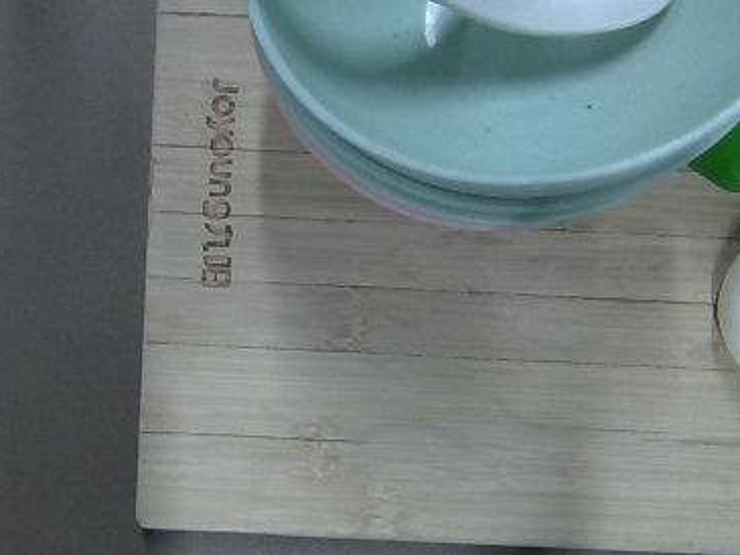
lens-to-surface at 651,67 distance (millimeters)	255
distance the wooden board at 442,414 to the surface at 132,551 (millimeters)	119
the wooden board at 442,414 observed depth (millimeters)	322
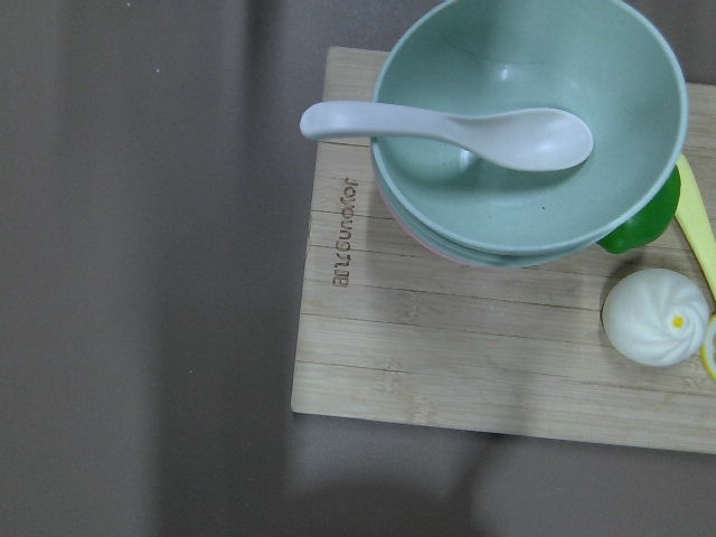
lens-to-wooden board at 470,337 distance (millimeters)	334
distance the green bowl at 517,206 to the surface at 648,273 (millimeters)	108
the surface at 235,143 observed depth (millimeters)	345
